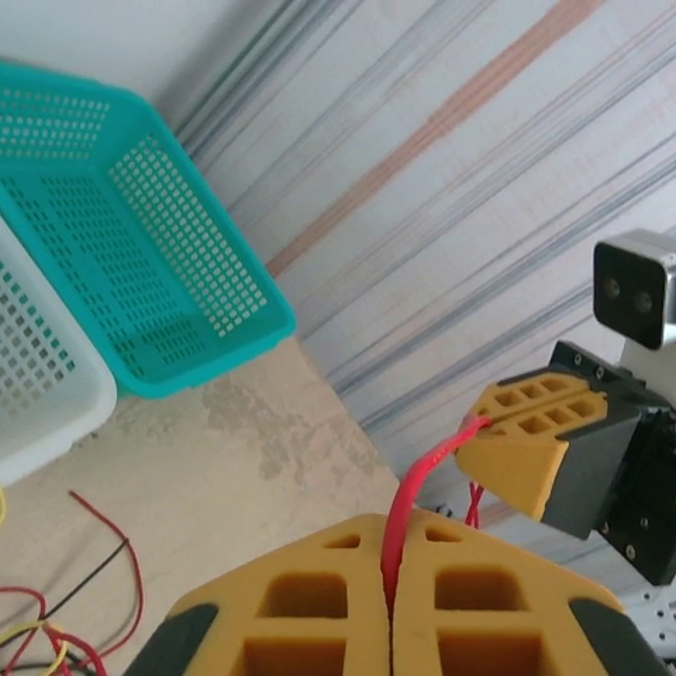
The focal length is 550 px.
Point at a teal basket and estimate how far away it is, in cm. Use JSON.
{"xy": [80, 165], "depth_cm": 65.5}
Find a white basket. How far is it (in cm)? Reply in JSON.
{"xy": [27, 386], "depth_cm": 42.9}
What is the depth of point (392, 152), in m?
0.775
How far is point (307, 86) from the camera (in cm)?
78.9
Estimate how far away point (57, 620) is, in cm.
40.4
